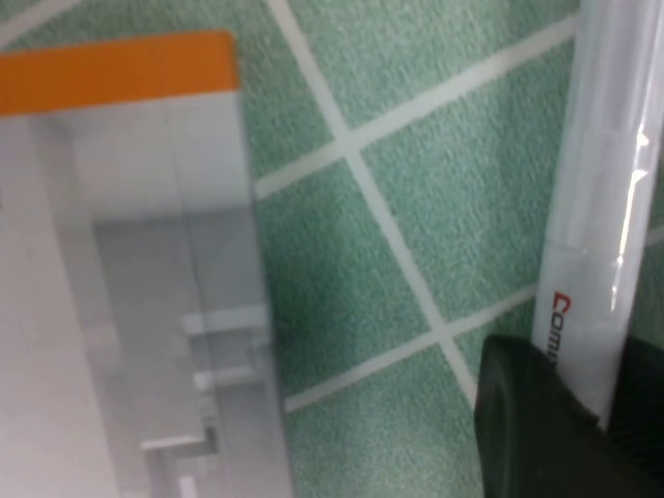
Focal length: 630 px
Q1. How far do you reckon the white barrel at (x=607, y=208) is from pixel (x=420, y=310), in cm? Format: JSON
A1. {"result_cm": 3.2}

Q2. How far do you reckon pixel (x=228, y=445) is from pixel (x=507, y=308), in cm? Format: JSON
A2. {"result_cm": 5.1}

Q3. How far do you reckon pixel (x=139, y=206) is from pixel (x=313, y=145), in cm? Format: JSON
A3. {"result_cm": 2.9}

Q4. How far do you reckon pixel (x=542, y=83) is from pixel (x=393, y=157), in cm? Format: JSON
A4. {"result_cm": 2.5}

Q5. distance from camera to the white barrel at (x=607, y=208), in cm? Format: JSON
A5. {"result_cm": 9.3}

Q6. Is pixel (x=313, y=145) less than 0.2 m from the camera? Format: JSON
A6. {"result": true}

